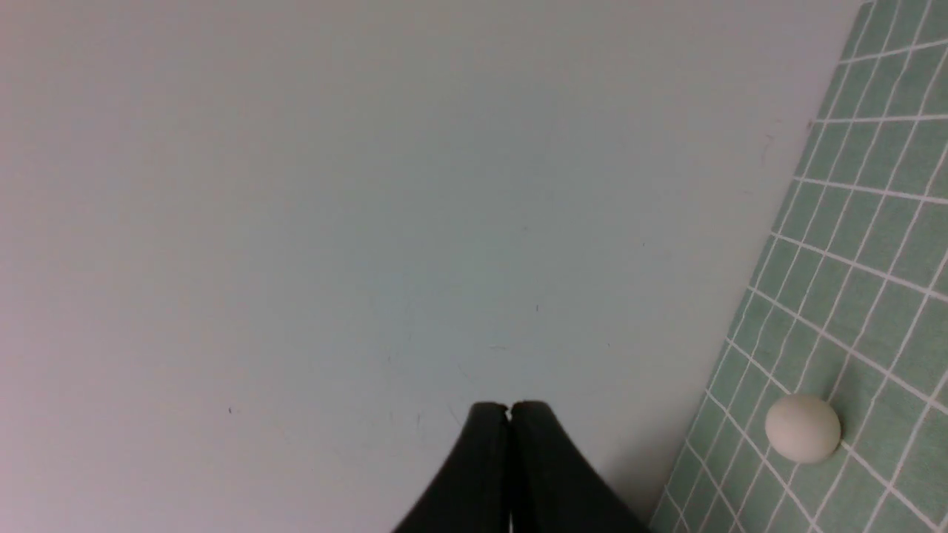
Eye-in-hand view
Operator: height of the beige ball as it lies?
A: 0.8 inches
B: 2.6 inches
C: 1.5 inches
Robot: C
